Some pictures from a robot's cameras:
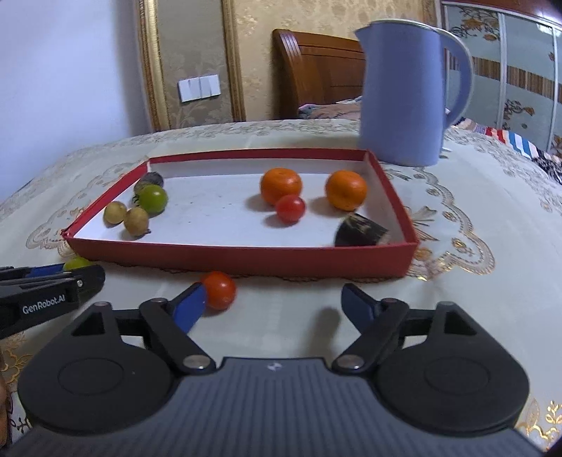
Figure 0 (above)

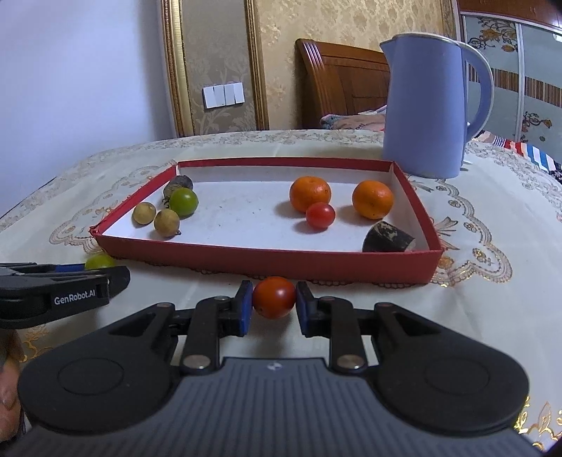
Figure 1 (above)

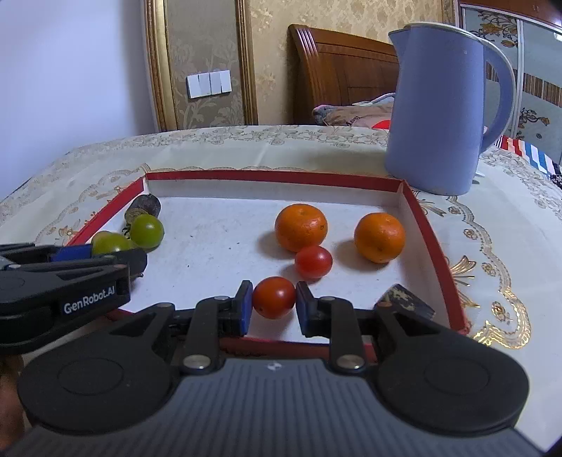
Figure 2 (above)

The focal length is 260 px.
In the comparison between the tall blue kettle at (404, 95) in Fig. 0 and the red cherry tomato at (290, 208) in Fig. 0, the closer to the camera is the red cherry tomato.
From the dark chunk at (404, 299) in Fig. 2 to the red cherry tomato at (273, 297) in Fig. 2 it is 7.9 cm.
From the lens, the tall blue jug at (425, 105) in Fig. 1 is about 32.0 cm away.
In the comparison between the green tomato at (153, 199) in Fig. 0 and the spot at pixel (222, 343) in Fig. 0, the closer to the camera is the spot at pixel (222, 343) in Fig. 0.
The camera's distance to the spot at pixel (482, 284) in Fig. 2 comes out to 17.2 cm.
